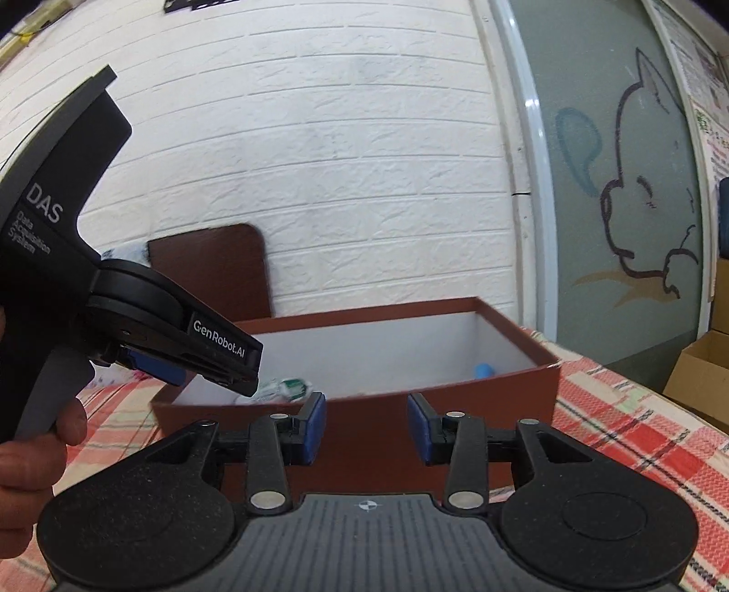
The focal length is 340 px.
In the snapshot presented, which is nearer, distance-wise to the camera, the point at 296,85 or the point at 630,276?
the point at 296,85

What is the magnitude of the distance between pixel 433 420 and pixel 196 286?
51.2 cm

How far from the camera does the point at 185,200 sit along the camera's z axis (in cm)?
49.1

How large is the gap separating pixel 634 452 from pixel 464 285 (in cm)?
45.8

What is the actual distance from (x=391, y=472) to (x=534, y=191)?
0.596 m

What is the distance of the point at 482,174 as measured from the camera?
57.7 centimetres

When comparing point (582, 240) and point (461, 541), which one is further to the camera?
point (582, 240)

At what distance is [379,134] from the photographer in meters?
0.531

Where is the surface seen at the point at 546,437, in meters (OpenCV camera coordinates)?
(0.048, 0.033, 0.078)

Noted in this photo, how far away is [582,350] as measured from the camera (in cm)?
68.2

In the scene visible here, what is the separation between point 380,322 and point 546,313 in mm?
442

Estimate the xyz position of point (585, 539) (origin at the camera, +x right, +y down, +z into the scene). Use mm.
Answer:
(37, 37, 38)

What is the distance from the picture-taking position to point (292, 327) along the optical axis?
347 millimetres

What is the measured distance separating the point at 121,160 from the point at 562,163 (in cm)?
87.3

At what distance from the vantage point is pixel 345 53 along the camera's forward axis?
0.481 metres

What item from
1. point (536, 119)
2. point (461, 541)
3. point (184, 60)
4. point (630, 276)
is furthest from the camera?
point (630, 276)

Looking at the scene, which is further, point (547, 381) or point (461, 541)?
point (547, 381)

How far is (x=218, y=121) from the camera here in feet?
1.547

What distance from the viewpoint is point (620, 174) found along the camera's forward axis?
60.9 cm

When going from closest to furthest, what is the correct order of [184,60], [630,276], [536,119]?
[184,60]
[536,119]
[630,276]

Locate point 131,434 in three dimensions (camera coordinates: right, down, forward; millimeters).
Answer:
(-297, 148, 329)

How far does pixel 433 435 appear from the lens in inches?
3.66
